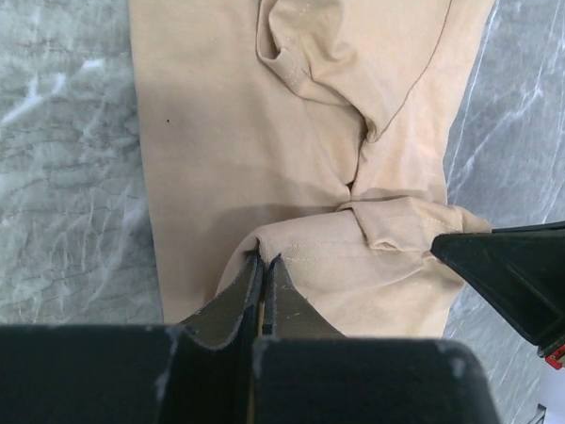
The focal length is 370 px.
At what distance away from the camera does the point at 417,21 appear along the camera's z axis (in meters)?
0.234

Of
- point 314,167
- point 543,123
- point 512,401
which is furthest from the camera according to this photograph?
point 512,401

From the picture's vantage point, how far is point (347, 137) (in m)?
0.216

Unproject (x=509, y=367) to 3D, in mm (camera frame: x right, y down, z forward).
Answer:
(314, 215, 497)

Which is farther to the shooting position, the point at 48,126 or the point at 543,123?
the point at 543,123

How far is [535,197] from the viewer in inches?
16.94

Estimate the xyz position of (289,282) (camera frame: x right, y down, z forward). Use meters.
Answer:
(0.002, 0.021, 0.112)

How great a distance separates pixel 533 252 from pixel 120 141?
0.730ft

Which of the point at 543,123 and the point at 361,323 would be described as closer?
the point at 361,323

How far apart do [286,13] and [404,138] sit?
0.113 metres

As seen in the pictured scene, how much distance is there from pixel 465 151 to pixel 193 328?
0.308m

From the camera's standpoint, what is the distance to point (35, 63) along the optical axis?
0.431 ft

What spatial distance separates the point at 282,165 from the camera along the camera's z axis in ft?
0.635

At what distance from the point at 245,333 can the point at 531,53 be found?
41.3cm

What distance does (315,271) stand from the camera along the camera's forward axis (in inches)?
6.90

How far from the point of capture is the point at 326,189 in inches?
8.25

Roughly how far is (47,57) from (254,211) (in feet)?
0.352

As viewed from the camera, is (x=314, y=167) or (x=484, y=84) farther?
(x=484, y=84)

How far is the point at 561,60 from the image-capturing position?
0.398 metres

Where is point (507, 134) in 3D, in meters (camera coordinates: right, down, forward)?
(0.219, -0.076, 0.357)

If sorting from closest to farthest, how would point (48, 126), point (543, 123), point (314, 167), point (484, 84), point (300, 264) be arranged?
point (48, 126) < point (300, 264) < point (314, 167) < point (484, 84) < point (543, 123)

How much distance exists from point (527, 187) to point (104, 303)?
43.9 centimetres

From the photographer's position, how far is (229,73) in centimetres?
17.2
